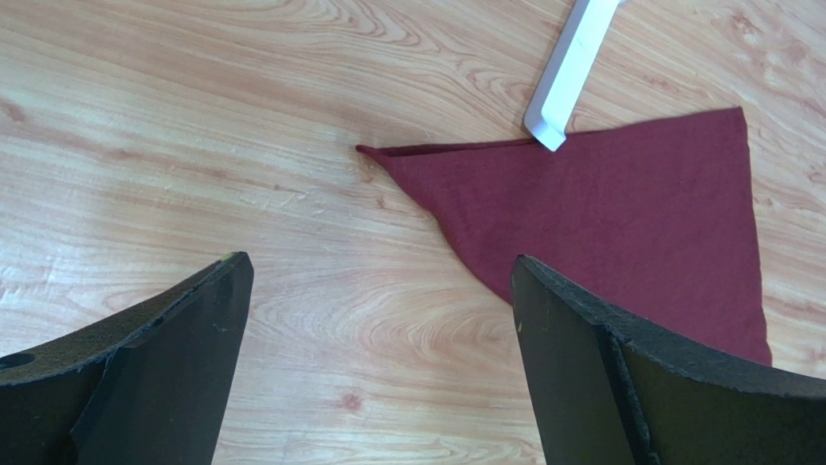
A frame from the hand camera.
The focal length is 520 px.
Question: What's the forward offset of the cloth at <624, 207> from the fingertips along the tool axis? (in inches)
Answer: 8.9 in

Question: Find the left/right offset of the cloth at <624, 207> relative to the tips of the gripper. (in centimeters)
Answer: 22.7 cm right

